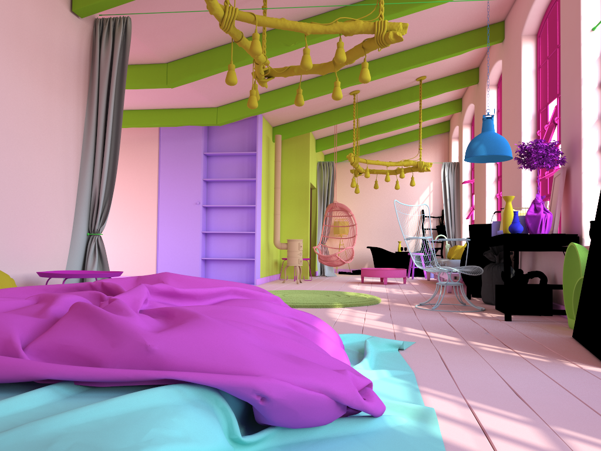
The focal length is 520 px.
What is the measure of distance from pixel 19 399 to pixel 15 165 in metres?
2.96

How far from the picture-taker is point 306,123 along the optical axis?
1030 cm

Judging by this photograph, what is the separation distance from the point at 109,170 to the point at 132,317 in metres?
3.48

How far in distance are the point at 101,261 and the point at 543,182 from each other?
5320 mm

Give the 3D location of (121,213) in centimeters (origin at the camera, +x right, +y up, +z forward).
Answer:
(-328, 33, 951)

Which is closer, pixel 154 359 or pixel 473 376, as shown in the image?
pixel 154 359

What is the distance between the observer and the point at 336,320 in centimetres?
475

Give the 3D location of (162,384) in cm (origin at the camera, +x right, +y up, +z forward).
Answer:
(-42, -47, 160)

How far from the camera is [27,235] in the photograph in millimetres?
3952

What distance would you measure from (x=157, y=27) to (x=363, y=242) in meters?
9.59

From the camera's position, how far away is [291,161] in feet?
37.1

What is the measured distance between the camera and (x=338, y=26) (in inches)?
164

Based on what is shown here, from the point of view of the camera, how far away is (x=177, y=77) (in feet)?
21.1

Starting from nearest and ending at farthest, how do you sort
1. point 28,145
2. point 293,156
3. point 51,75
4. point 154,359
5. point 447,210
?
point 154,359
point 28,145
point 51,75
point 293,156
point 447,210

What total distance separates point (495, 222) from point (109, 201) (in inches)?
165

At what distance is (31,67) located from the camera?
13.1 feet

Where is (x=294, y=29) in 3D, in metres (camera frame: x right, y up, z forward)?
(-0.04, 1.61, 4.15)

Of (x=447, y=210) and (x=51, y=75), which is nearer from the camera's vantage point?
(x=51, y=75)

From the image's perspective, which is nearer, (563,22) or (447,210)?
(563,22)

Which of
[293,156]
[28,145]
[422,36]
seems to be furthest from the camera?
[293,156]

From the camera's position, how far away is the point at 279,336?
194 centimetres

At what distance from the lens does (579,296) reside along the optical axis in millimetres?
4188

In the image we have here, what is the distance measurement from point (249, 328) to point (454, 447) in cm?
80
